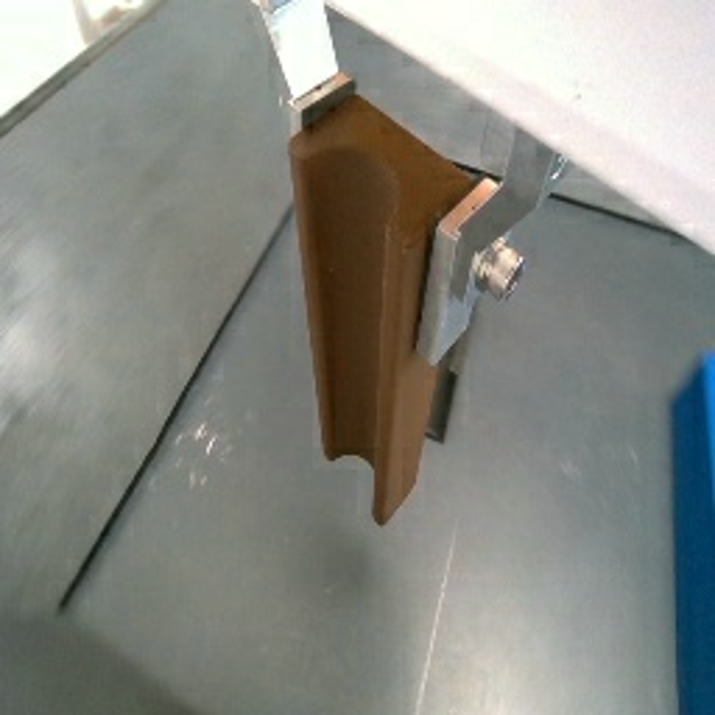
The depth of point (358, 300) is 164mm.
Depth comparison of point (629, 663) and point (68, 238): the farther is point (68, 238).
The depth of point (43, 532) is 307mm.
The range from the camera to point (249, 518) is 343mm.
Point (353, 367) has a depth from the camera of 193mm.
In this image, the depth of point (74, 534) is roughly 319mm.
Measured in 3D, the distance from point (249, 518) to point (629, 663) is 276mm.
